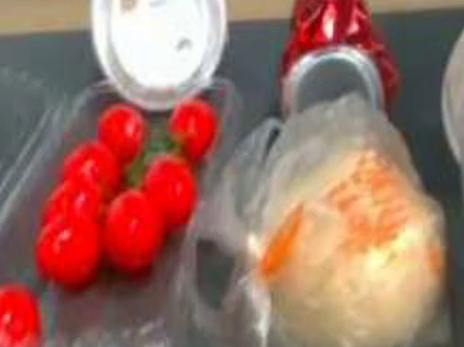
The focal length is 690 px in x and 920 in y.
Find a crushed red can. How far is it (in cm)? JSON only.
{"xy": [336, 53], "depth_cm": 38.2}
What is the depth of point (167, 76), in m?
0.464
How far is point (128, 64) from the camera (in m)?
0.463
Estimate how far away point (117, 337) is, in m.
0.304
